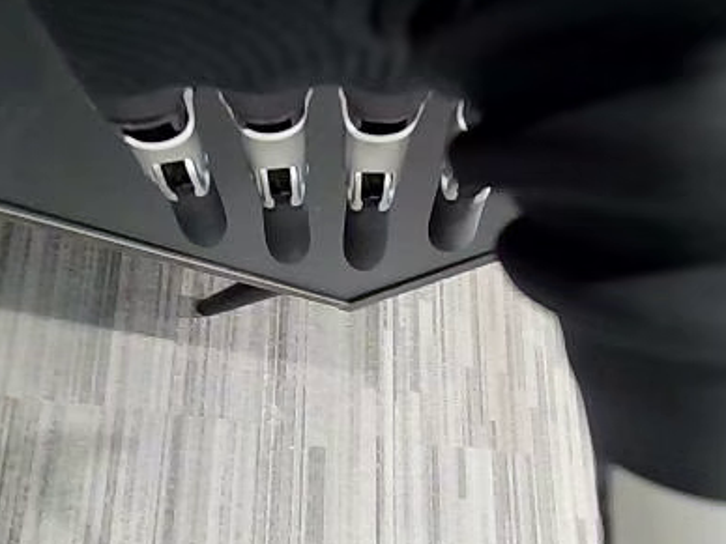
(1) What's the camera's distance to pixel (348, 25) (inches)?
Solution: It's roughly 2.5in from the lens.
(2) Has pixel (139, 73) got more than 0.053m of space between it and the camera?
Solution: Yes
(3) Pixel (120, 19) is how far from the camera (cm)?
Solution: The depth is 7.3cm.
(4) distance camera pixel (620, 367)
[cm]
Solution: The camera is 6.6cm from pixel (620, 367).
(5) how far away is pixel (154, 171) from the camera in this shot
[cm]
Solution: Approximately 14.8cm.
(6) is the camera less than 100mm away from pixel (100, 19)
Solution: Yes
